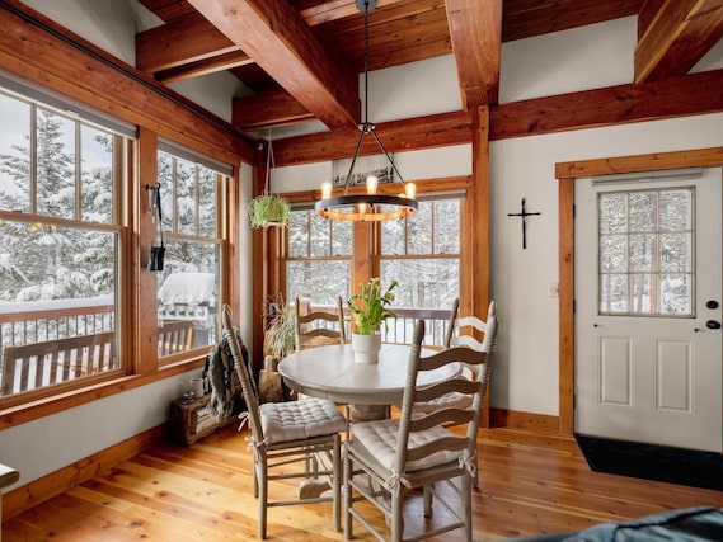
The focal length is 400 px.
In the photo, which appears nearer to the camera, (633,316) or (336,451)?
(336,451)

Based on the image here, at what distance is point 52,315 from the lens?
2.31 meters

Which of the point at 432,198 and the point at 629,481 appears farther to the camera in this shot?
the point at 432,198

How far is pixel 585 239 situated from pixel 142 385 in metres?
3.56

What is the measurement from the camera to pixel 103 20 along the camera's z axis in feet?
8.25

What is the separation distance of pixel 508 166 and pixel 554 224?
61cm

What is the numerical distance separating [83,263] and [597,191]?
3.79 meters

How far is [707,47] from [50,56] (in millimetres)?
3984

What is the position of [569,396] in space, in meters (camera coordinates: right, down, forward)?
(1.65, 1.00, 3.23)

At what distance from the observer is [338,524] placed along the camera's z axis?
79.2 inches

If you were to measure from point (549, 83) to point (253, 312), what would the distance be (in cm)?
341

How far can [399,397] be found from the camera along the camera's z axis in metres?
1.83

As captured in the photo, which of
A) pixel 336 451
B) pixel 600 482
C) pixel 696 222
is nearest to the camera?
pixel 336 451

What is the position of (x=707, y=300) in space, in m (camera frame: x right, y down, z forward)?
(2.49, 0.21, 2.98)

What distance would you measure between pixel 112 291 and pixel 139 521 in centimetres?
147

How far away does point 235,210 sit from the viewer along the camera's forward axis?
3825mm

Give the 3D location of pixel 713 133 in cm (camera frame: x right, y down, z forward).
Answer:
(251, -98, 295)

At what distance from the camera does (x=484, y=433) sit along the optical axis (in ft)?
10.7

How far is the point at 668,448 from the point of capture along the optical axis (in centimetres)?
300

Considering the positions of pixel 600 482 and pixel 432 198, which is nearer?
pixel 600 482

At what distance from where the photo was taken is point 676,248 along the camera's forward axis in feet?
10.0

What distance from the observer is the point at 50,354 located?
2.30m

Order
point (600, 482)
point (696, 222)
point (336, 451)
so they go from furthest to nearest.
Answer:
1. point (696, 222)
2. point (600, 482)
3. point (336, 451)
